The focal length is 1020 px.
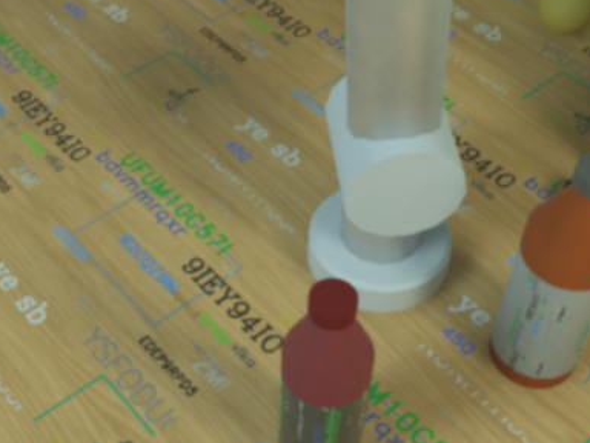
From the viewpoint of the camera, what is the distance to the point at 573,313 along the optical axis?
71.1 centimetres

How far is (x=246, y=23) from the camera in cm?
106.8

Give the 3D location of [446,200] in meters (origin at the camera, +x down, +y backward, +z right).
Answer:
(-0.015, -0.744, 0.109)

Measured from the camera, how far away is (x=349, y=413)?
65.1 cm

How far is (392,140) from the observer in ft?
2.33

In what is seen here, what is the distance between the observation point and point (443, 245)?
2.729 feet

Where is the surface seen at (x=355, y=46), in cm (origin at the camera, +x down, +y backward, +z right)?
(-11.3, -66.7, 3.9)

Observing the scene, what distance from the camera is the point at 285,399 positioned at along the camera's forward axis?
0.66 meters

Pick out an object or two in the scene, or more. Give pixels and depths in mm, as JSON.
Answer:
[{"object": "ball", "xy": [567, 6], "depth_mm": 1024}, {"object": "bottle", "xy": [561, 276], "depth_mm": 685}]

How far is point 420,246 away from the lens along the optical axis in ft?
2.72

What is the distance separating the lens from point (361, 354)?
62.6 centimetres
